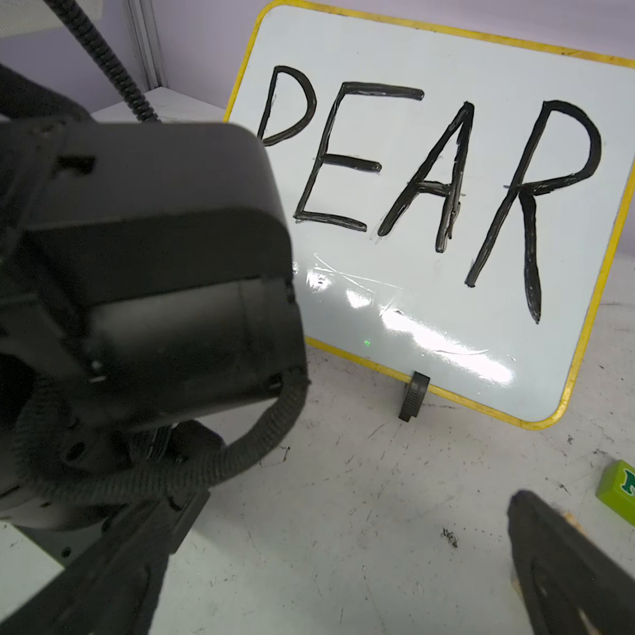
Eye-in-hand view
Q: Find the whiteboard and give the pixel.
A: (438,340)
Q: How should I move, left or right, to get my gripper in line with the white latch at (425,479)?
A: I can't see the white latch here.
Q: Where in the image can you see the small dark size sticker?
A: I can't tell, because I don't see any small dark size sticker.
